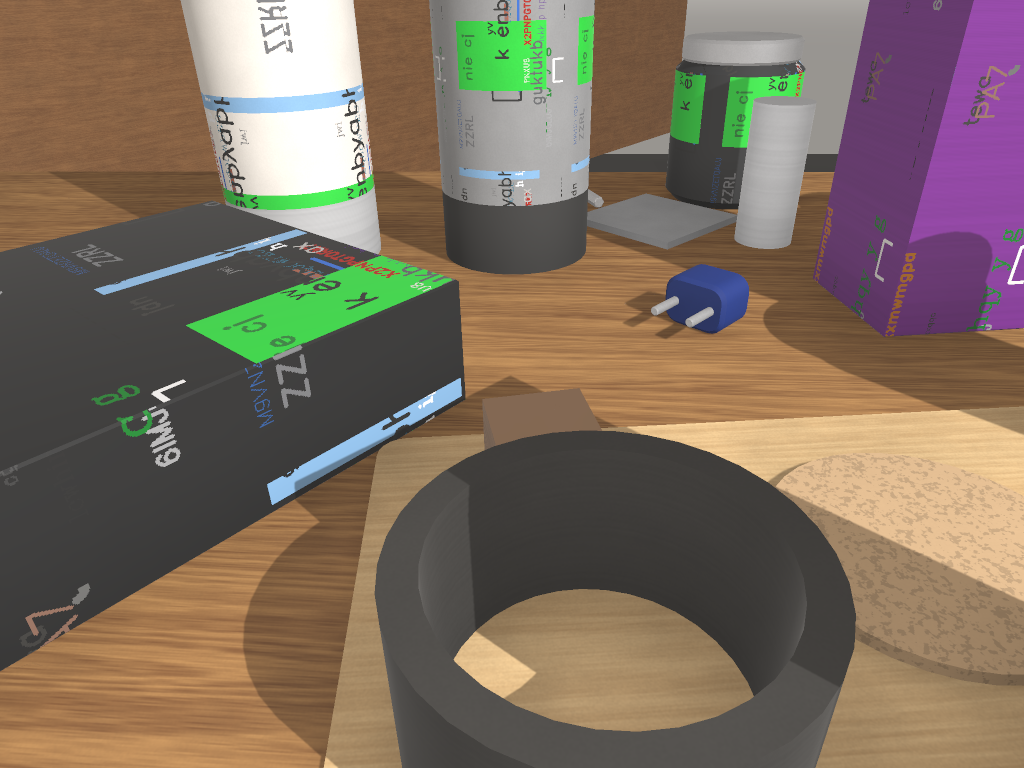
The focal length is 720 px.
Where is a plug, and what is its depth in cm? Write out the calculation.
Position in the image: (705, 298)
Edges: (667, 285), (745, 311)
Size in the image = sqrt((745 - 667)^2 + (311 - 285)^2) = 82 px
Physical size ≈ 3.9 cm
Distance = focal length * physical size / size in the image = 720 * 3.9 / 82 = 34.2 cm
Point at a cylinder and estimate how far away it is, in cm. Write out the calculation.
Position in the image: (773, 170)
Edges: (763, 248), (785, 96)
Size in the image = sqrt((785 - 763)^2 + (248 - 96)^2) = 154 px
Physical size ≈ 8.7 cm
Distance = focal length * physical size / size in the image = 720 * 8.7 / 154 = 40.7 cm
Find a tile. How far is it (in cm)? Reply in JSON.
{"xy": [658, 220], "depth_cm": 48.3}
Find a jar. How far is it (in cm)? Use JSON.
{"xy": [724, 108], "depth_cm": 47.9}
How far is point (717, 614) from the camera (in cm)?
18.2
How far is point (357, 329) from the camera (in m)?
0.238
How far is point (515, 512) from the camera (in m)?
0.182
